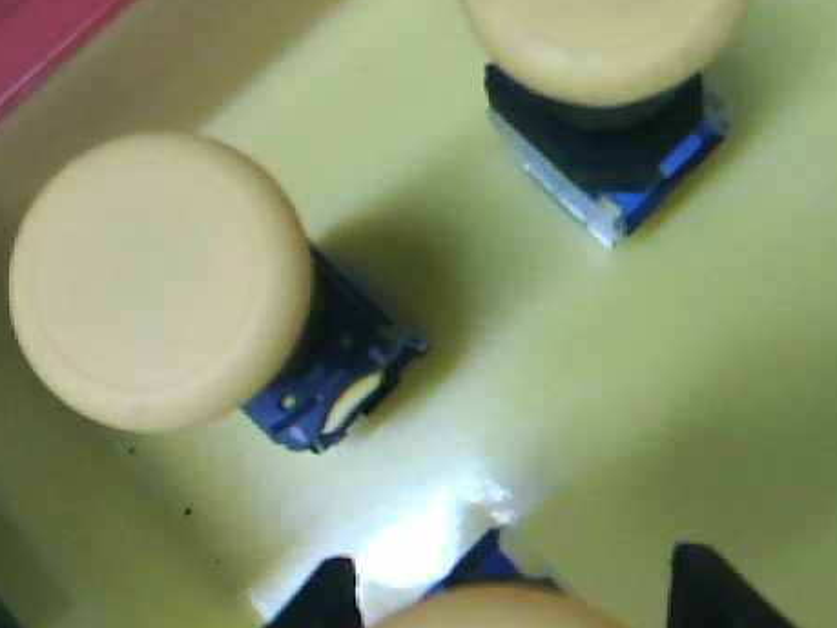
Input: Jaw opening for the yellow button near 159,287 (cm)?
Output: Roughly 3.8 centimetres
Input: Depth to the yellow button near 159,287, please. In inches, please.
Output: Roughly 4.4 inches
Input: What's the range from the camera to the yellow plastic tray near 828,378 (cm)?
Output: Roughly 17.9 centimetres
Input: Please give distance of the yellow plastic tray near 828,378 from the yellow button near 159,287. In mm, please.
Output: Roughly 126 millimetres
